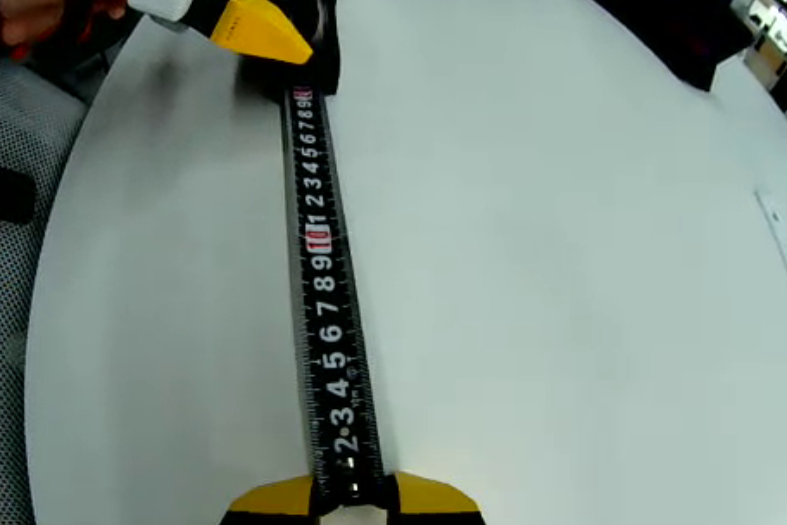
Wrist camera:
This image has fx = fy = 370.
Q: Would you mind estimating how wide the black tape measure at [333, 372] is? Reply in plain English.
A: Side to side, the width of the black tape measure at [333, 372] is about 0.9in.
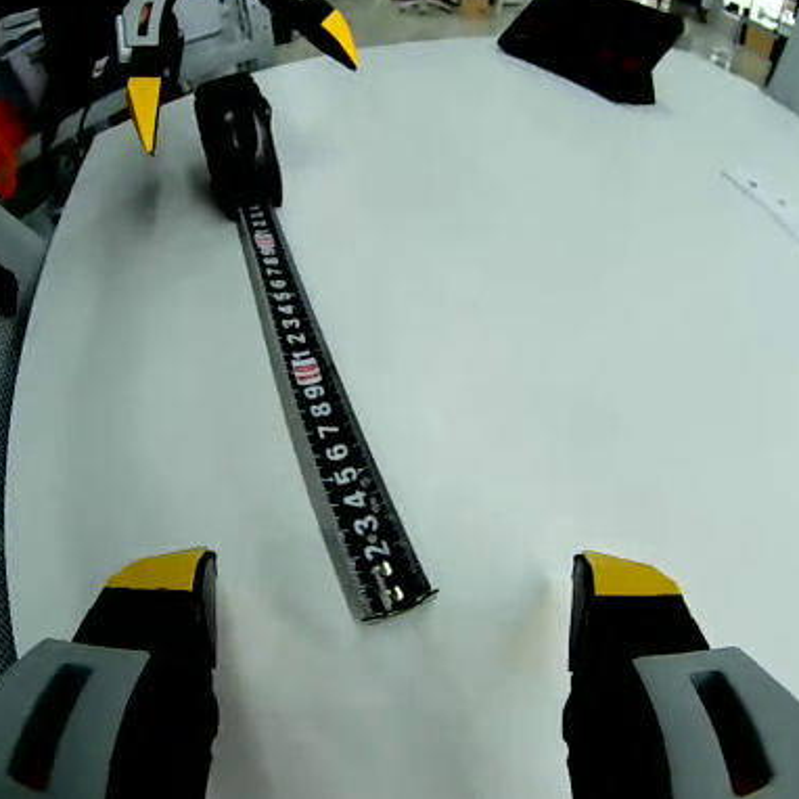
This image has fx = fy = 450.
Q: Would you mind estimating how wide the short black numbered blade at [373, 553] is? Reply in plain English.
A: Side to side, the width of the short black numbered blade at [373, 553] is about 1.0in.
